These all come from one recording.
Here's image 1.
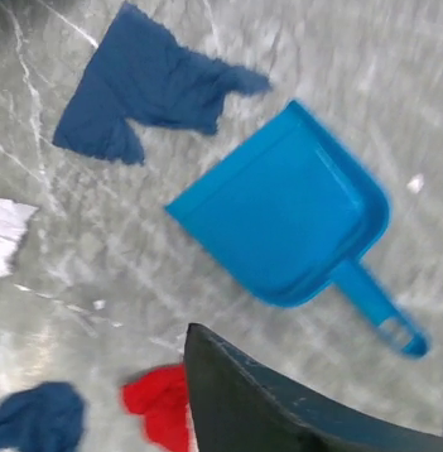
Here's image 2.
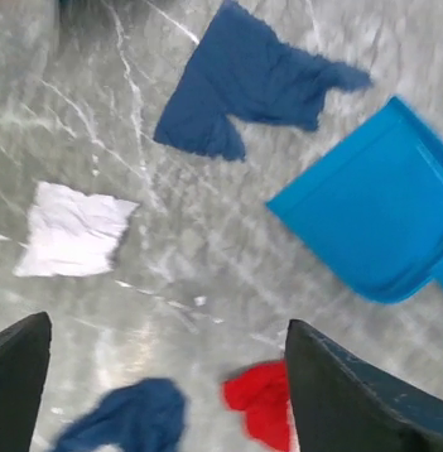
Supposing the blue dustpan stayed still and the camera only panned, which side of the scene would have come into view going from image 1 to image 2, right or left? Left
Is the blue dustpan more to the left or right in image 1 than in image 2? Left
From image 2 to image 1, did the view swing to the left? No
